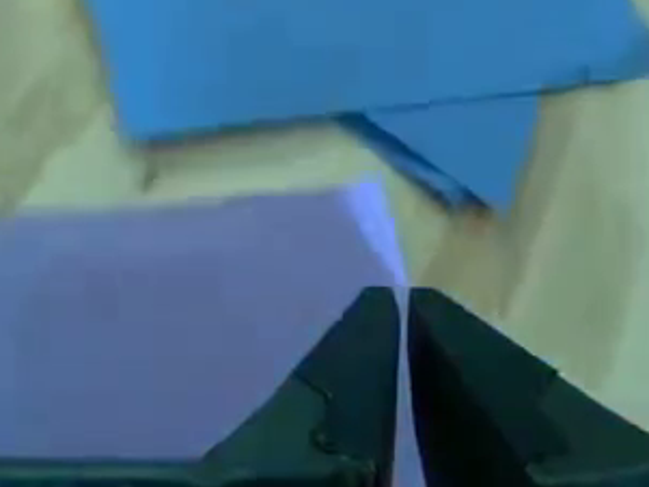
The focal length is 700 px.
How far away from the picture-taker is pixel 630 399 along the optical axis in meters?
0.233

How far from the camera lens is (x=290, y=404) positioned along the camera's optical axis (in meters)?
0.070

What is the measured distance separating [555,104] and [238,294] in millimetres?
153

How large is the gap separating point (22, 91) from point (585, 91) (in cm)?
20.9

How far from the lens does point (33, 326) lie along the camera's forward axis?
16.4 cm

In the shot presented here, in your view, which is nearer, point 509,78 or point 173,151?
point 173,151

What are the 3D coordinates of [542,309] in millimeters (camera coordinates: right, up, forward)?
(71, -21, 230)

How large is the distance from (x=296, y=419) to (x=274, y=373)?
12.1 cm

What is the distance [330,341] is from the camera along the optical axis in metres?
0.086

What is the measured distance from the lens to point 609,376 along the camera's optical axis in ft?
0.763

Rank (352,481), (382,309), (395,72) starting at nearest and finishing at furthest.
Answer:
(352,481)
(382,309)
(395,72)

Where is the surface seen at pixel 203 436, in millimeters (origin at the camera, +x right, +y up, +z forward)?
(-29, -46, 172)

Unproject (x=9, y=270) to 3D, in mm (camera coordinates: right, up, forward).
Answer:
(-74, -6, 166)

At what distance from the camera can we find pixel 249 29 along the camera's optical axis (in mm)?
216

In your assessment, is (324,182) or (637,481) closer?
(637,481)

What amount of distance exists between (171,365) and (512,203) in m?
0.129

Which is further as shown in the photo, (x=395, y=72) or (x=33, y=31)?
(x=395, y=72)

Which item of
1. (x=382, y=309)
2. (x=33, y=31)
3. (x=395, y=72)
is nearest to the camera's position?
(x=382, y=309)

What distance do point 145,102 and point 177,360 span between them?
0.236ft

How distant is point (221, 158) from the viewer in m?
0.199

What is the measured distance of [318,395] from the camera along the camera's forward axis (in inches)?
2.79

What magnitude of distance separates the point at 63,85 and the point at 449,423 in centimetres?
14.9

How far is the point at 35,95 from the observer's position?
0.182m
